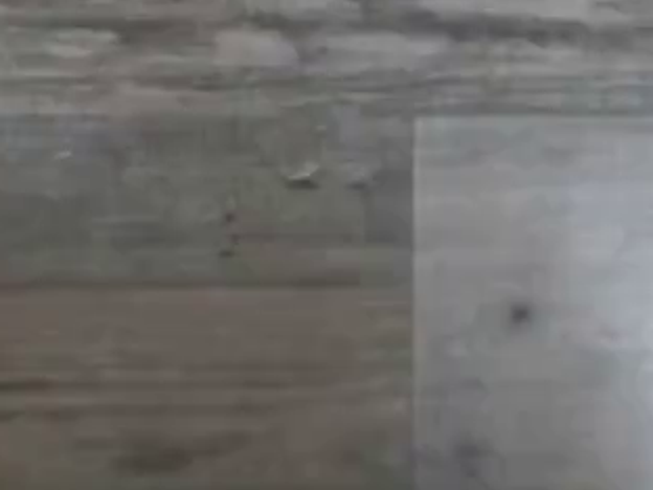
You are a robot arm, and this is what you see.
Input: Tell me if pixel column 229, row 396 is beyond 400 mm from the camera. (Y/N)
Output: Y
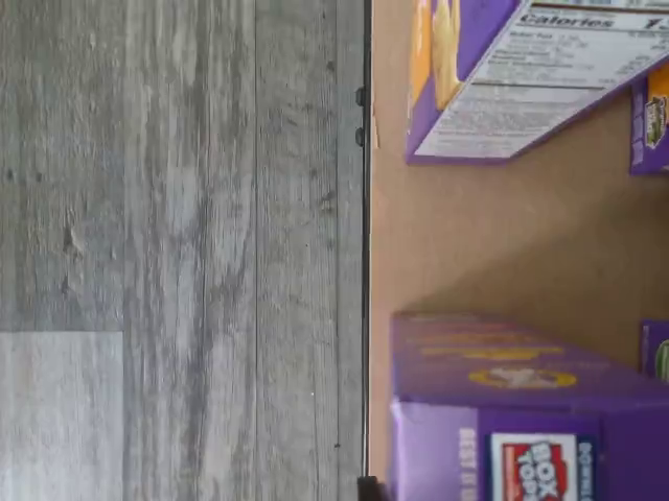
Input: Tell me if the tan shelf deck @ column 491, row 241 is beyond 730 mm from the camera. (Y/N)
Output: N
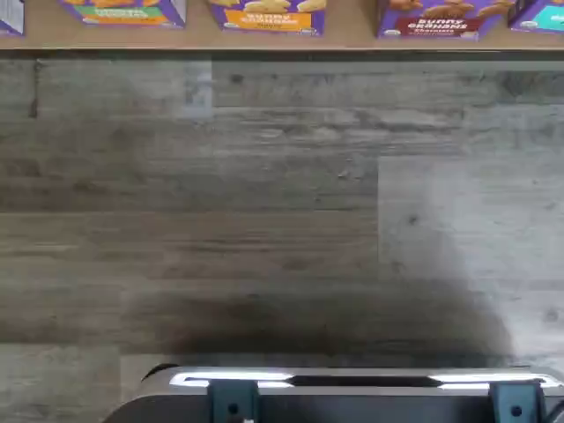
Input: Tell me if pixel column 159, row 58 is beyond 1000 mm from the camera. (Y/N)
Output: N
